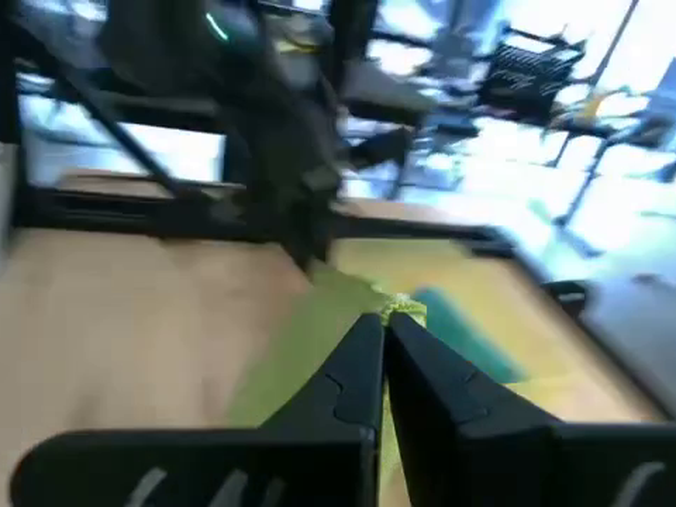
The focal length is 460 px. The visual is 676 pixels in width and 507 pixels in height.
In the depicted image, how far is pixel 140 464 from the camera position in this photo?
0.116 ft

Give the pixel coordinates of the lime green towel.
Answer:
[309, 352]

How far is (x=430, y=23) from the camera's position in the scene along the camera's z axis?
100.60 inches

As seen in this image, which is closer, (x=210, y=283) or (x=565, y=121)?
(x=210, y=283)

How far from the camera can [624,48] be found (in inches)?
118.66

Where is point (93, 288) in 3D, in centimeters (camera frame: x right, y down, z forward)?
(-26.9, 3.8, 50.2)

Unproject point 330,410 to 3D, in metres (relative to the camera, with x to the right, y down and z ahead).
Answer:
(-0.001, 0.021, 0.062)

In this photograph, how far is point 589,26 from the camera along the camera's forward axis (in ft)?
9.168

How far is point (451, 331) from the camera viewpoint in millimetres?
527

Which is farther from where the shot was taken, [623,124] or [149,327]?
[623,124]

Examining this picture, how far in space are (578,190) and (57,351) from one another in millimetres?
3709

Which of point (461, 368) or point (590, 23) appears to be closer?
point (461, 368)

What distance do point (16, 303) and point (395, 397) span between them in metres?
0.495

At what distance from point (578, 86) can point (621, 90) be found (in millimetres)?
462

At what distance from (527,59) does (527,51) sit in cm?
4.7

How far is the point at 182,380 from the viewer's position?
16.64 inches

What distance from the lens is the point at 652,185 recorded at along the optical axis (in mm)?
3588

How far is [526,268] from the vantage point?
787 millimetres
